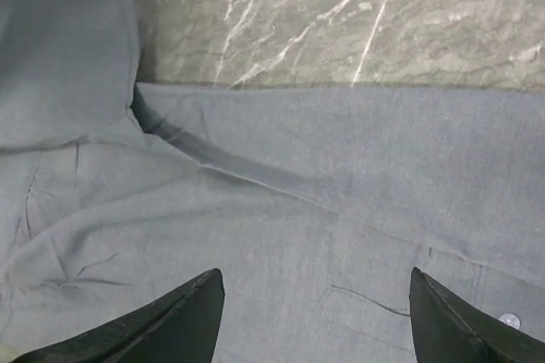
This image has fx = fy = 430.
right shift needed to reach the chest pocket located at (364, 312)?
yes
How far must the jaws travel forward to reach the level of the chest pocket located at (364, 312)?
6.3 cm
